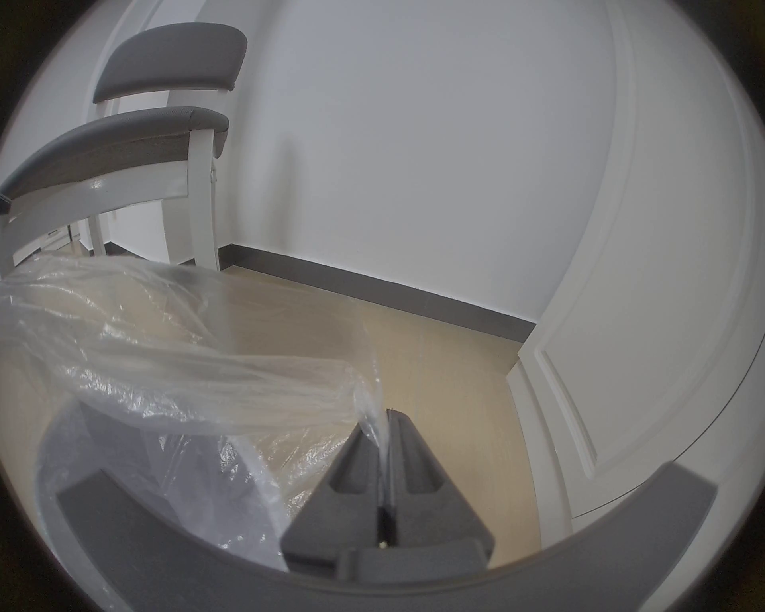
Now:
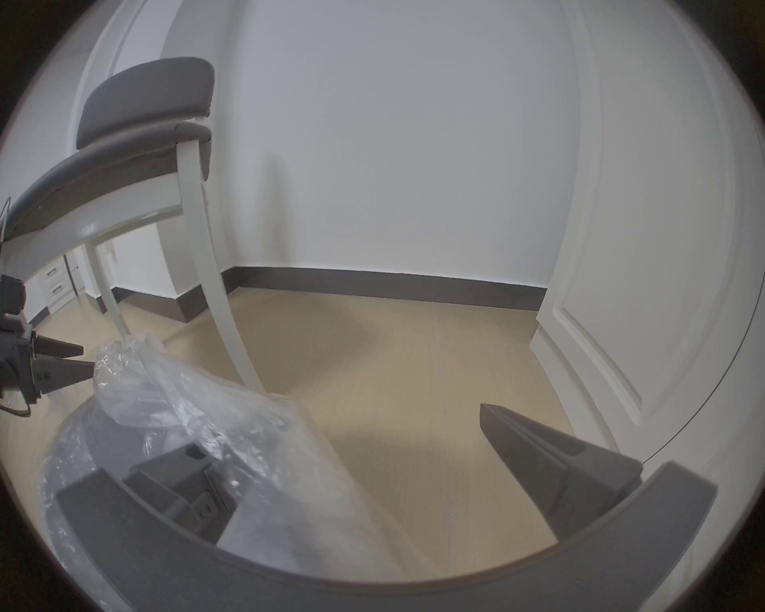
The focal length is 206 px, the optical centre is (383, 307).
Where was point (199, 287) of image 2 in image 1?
[192, 261]
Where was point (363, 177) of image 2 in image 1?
[378, 181]
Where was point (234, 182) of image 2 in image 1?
[247, 159]
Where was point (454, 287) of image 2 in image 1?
[446, 306]
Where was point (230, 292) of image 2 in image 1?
[223, 269]
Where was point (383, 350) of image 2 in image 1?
[365, 357]
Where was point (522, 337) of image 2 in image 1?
[502, 367]
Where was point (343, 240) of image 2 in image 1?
[346, 239]
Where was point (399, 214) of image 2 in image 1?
[406, 225]
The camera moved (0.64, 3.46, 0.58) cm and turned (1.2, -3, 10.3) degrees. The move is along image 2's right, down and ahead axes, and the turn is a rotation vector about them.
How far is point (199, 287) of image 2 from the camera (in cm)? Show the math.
Match in image 1: (192, 261)
Lens distortion: too large to triangulate
Depth by eye ~ 57.2 cm
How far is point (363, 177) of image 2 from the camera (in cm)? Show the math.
Match in image 1: (378, 181)
Lens distortion: too large to triangulate
Depth by eye ~ 53.2 cm
